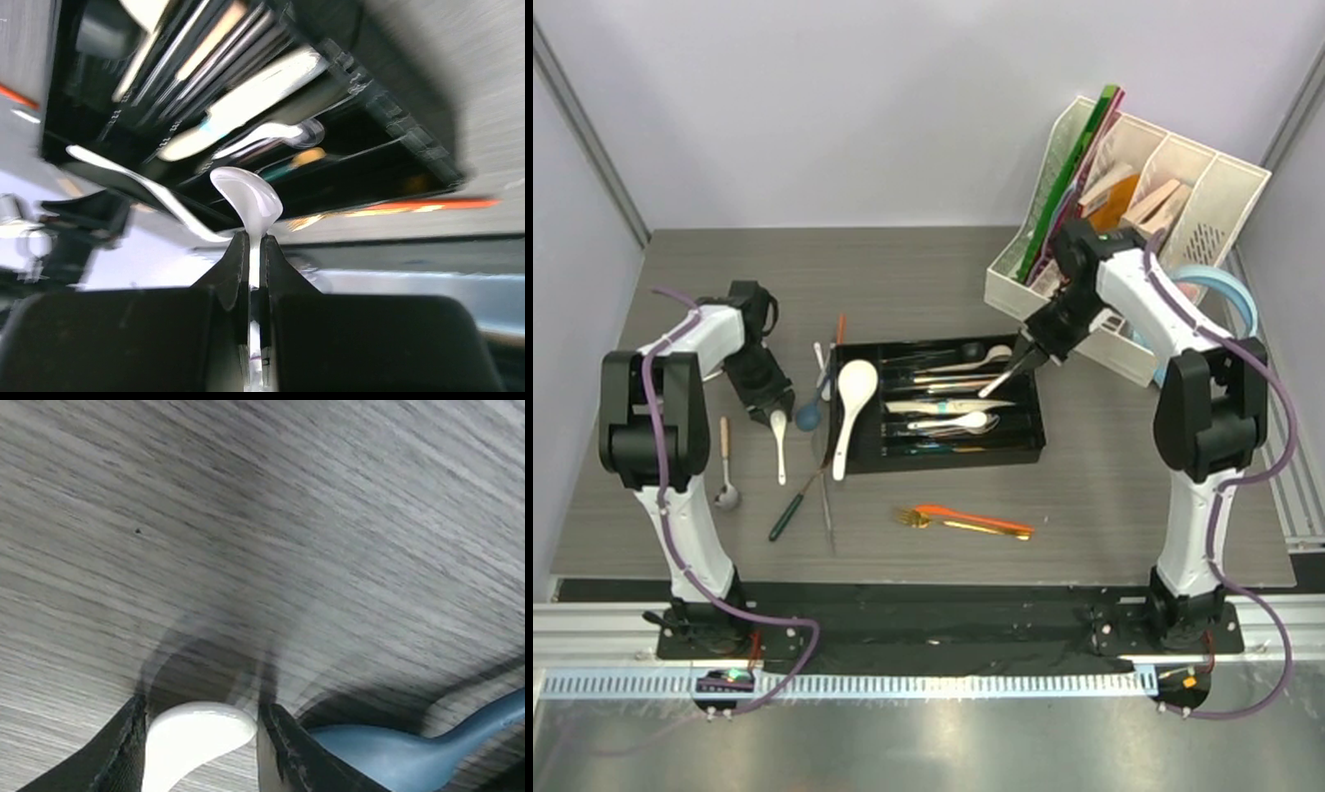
The arm's lateral step to align the jaws with the small white ceramic spoon at pixel column 189, row 744 is 4 mm left.
From where the picture was taken, the small white ceramic spoon at pixel column 189, row 744 is about 153 mm away.
